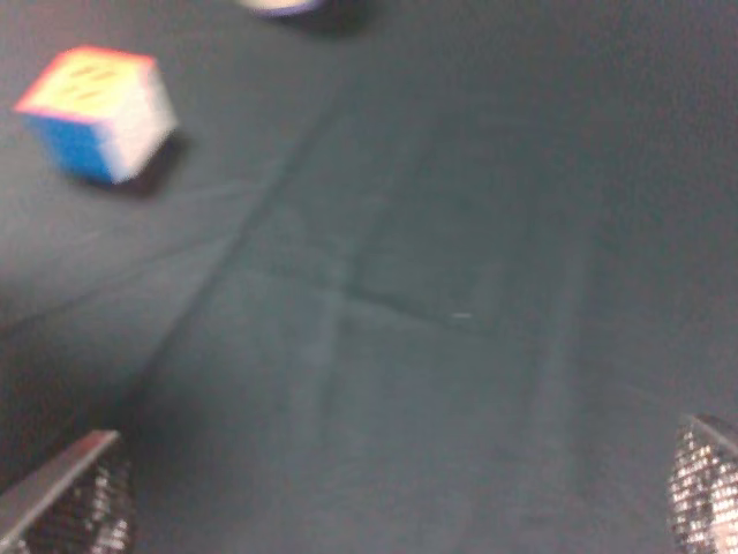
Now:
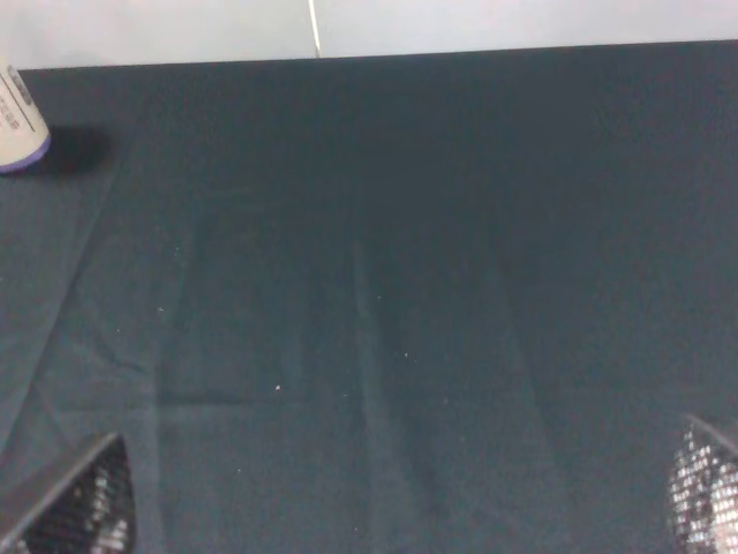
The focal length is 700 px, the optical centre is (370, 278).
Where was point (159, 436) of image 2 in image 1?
[339, 322]
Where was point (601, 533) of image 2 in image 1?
out of view
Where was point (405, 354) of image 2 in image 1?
[603, 326]
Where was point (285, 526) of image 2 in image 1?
[432, 451]
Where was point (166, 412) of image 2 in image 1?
[351, 301]
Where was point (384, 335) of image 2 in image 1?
[587, 298]
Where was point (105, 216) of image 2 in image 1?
[344, 89]
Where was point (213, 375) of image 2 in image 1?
[403, 281]
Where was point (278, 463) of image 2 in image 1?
[442, 388]
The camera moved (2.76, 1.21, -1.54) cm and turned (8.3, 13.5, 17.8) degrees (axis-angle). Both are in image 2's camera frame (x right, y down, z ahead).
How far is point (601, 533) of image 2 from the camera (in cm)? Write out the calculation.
Same point in image 1: out of view, so can't triangulate
Estimated depth ≈ 36.7 cm
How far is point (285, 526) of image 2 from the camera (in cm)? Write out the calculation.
Same point in image 1: (432, 451)
Lens distortion: small
Without the rotation = (432, 451) rotated by (-8.3, -13.5, -17.8) degrees = (336, 559)
Disparity in x = 336 - 285 = 51 px
Pixels from centre = 336 - 370 = -34 px
Depth = (focal length × move right - pixels from centre × move ahead) / disparity = (700 × 2.76 - (-34) × (-1.54)) / 51 = (1932 - 52.36) / 51 = 1879.64 / 51 = 36.9 cm
